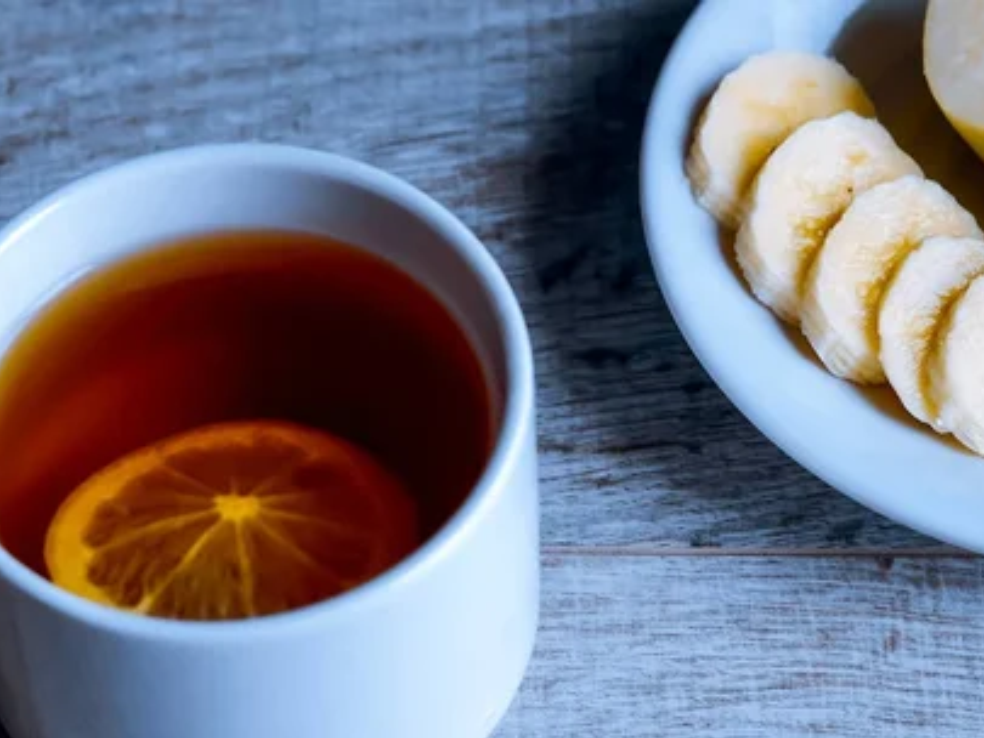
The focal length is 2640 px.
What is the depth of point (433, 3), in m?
0.508
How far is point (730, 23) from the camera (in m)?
0.467
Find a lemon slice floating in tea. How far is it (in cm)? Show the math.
Pixel: (232, 523)
Edge pixels: (47, 542), (411, 503)
Apparent size = sqrt((411 - 47)^2 + (542 - 503)^2) = 366 px
Physical size ≈ 5.1 cm
Distance = focal length * physical size / apparent size = 2640 * 5.1 / 366 = 36.8 cm
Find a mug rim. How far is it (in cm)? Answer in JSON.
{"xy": [285, 620], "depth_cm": 33.0}
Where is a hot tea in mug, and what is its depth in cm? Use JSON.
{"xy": [229, 428], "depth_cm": 38.7}
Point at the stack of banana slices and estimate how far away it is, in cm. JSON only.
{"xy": [895, 263], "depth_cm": 43.9}
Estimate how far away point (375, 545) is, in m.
0.370
